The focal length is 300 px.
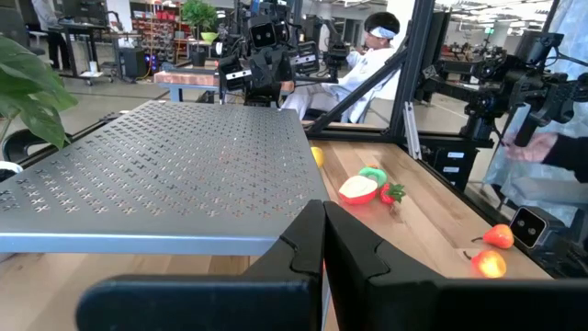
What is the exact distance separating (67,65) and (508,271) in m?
5.416

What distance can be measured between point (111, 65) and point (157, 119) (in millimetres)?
4808

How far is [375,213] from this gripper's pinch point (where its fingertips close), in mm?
393

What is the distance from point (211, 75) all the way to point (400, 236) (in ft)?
5.697

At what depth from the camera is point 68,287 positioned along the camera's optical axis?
0.303 meters

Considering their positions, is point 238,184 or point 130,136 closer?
point 238,184

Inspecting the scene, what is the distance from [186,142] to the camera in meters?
0.328

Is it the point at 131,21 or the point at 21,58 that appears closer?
the point at 21,58

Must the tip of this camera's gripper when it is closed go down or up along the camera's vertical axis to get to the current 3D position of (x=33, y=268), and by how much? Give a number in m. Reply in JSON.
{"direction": "down", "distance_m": 0.089}

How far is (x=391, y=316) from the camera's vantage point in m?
0.049

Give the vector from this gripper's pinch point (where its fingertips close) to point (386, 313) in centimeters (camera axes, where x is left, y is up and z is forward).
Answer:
(-0.6, -0.6, -5.8)

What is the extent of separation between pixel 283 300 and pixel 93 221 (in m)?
0.182

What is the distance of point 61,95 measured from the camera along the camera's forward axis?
1.019ft

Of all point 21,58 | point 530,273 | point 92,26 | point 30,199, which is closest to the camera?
point 30,199

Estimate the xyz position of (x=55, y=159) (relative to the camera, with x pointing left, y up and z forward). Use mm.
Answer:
(194, 8, 238)

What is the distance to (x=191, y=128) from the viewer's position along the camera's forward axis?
0.374m

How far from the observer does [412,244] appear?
1.372ft

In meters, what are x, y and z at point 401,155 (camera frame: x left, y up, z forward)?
(-0.272, 0.034, 0.763)

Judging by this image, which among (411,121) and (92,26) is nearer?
(411,121)

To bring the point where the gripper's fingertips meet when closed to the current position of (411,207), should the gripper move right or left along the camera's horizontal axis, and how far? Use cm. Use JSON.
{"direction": "right", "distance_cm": 18.9}

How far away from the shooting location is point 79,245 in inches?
6.47

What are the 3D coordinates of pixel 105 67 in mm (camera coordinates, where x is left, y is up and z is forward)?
(2762, 1468, 4272)

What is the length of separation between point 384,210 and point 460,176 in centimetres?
54.7

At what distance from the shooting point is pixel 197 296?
3.5 cm

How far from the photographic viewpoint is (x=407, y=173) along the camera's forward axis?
652mm

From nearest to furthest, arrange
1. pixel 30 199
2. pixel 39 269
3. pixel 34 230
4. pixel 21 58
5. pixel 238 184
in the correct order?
pixel 34 230, pixel 30 199, pixel 238 184, pixel 21 58, pixel 39 269

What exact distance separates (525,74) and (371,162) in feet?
1.497
